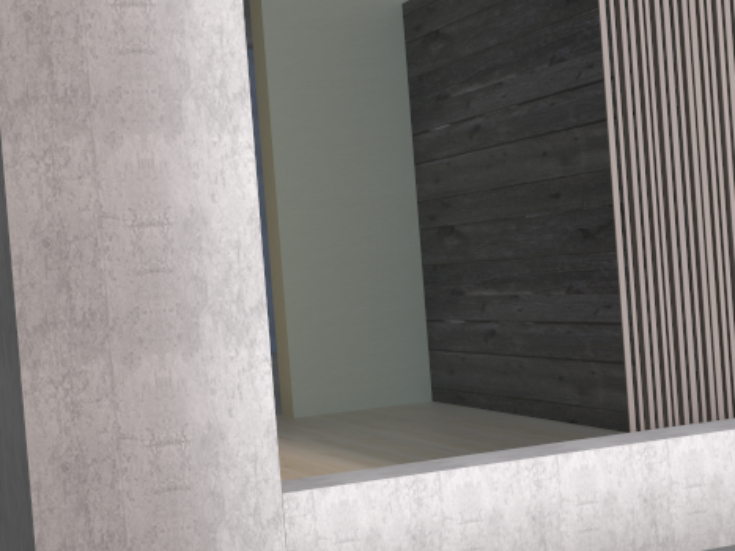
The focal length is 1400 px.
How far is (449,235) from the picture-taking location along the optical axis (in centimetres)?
718

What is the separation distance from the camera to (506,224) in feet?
21.6

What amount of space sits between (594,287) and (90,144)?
321 centimetres

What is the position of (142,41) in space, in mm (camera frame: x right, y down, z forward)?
(-512, -531, 3180)

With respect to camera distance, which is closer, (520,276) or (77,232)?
(77,232)

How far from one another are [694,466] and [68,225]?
177cm

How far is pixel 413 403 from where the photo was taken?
7.48m

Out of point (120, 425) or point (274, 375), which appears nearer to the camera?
point (120, 425)

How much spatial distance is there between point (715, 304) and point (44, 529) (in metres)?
2.00

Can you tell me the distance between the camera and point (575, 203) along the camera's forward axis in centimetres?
599

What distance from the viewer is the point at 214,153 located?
10.6ft

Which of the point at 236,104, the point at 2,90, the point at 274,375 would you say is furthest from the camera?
the point at 274,375

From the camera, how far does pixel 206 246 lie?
3226 mm

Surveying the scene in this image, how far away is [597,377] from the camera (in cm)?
593

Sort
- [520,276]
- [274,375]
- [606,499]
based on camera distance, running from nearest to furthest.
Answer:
[606,499] → [520,276] → [274,375]

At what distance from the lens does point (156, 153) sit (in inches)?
125

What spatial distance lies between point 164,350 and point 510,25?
3.65 meters

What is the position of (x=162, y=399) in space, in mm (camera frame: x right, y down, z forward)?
(-467, 282, 3183)

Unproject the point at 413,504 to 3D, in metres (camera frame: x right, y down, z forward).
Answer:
(0.11, 0.56, 3.42)

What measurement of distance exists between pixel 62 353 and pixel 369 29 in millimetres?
4638

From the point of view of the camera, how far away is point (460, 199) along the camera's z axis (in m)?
7.03

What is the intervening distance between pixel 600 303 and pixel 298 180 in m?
2.05

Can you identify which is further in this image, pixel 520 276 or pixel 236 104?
pixel 520 276
